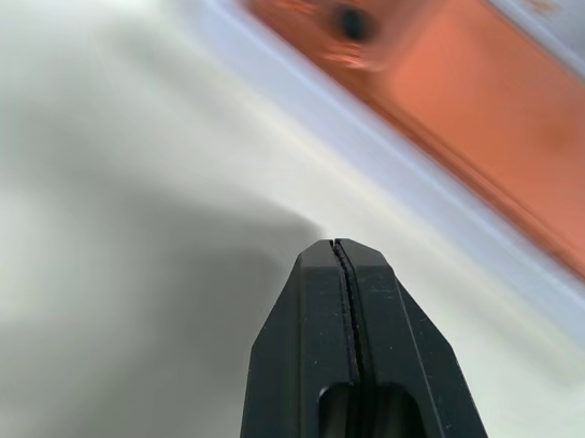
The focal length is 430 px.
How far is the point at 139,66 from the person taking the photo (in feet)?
0.39

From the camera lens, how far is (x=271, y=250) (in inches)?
4.41

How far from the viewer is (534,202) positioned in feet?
0.38

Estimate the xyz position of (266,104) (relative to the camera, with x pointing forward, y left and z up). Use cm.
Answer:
(12.6, 0.8, 3.4)

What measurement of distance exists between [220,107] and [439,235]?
0.07 metres

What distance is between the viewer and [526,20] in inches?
5.33

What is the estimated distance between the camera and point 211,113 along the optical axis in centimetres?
12.0

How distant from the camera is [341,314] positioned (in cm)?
6.5

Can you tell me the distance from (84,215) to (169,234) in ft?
0.07

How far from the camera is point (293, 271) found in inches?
3.09

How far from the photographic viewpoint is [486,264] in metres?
0.13

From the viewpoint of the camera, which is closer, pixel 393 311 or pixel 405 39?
pixel 393 311

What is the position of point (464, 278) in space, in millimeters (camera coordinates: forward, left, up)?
(125, -51, -18)

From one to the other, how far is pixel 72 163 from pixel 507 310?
128 mm

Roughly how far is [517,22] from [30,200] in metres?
0.15

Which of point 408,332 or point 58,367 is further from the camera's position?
point 58,367

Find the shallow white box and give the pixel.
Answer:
(434, 199)

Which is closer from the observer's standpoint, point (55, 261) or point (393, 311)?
point (393, 311)
